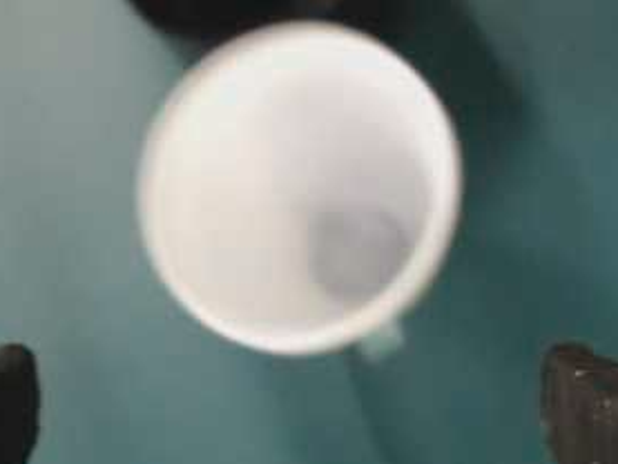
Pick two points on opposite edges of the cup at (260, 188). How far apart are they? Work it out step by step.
Actual size ≈ 8.3 cm
Endpoints: (139, 188), (460, 188)
Size in the image = 460 − 139 = 321 px
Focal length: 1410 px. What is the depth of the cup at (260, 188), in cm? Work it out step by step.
Depth = focal length × actual size / size in the image = 1410 × 8.3 / 321 = 36.5 cm
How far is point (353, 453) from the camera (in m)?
0.398
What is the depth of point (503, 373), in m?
0.391
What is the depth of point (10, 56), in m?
0.445
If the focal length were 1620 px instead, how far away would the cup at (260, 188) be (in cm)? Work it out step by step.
Depth = focal length × actual size / size in the image = 1620 × 8.3 / 321 = 41.9 cm
